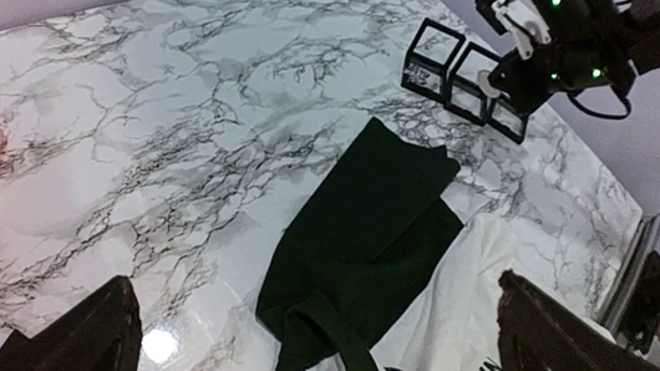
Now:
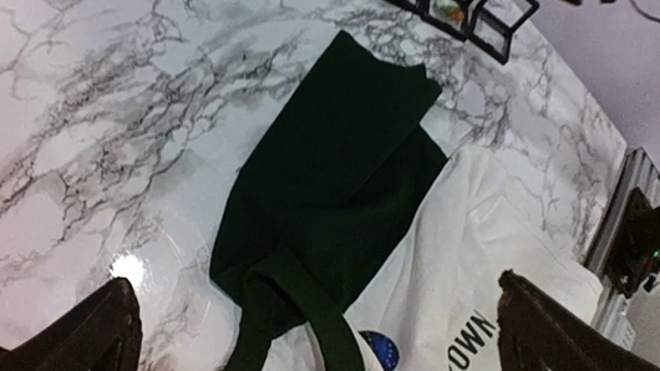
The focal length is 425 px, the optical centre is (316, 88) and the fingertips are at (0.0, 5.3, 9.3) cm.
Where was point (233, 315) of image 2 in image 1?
[273, 348]
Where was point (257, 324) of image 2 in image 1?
[294, 354]
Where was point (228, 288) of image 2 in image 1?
[271, 323]
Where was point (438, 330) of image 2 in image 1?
[451, 367]
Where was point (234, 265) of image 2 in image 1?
[277, 305]
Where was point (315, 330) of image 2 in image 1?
[343, 359]
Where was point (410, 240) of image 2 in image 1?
[429, 293]
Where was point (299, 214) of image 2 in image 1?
[333, 267]
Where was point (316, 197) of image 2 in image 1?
[348, 254]
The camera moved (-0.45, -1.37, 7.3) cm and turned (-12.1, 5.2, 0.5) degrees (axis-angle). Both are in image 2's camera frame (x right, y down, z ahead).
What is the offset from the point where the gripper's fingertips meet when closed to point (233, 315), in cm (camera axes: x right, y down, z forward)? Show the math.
Match in image 1: (273, 348)
Lens distortion: too large to triangulate
Estimated depth ≈ 27.0 cm
Right of the camera ≈ -5.9 cm
Down from the camera ≈ 16.2 cm
From the fingertips = (right, down, depth) − fingertips = (-5.9, 16.2, 27.0) − (0.0, 5.3, 9.3) = (-5.9, 10.9, 17.7) cm
Would the fingertips close on that exact spot? no
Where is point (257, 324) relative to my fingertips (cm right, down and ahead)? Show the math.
Match in image 1: (294, 354)
Lens distortion: too large to triangulate
Estimated depth ≈ 26.3 cm
Right of the camera ≈ -4.1 cm
Down from the camera ≈ 16.4 cm
From the fingertips = (right, down, depth) − fingertips = (-4.1, 16.4, 26.3) − (0.0, 5.3, 9.3) = (-4.1, 11.1, 17.0) cm
Would the fingertips close on that exact spot? no
